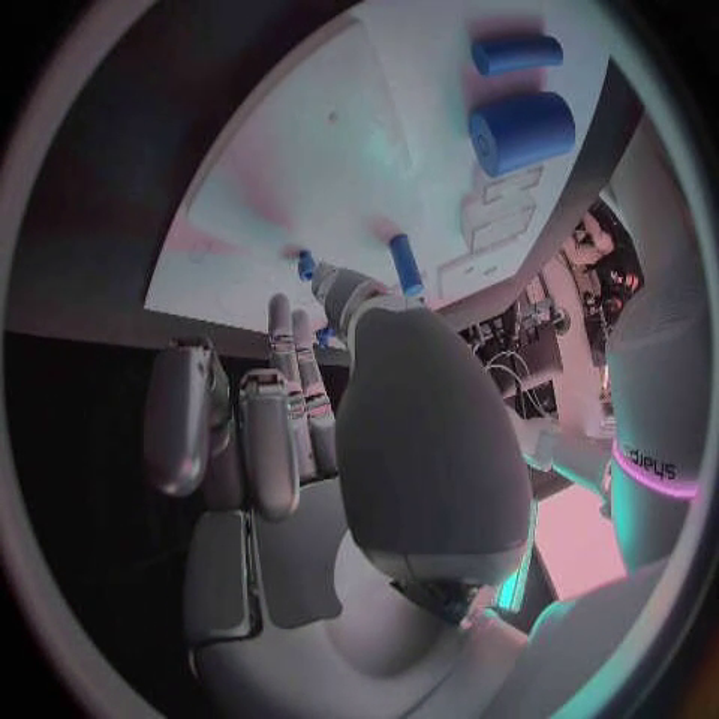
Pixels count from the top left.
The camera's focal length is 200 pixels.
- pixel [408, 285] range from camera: 139 mm
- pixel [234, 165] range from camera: 73 mm
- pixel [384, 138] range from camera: 84 mm
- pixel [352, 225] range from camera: 139 mm
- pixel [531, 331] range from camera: 1214 mm
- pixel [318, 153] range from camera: 84 mm
